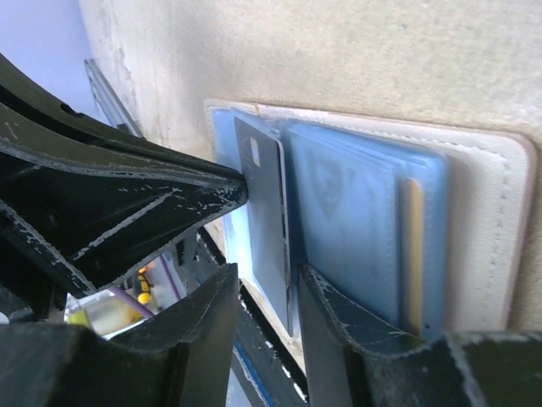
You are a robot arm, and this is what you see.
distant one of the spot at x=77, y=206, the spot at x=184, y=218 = the spot at x=184, y=218
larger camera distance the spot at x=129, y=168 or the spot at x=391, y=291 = the spot at x=129, y=168
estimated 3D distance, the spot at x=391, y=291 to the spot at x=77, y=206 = 5 in
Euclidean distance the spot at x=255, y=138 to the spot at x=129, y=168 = 2 in
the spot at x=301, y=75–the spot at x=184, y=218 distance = 3 in
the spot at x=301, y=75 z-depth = 5 in
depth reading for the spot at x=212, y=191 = 6 in
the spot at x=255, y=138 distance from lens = 6 in
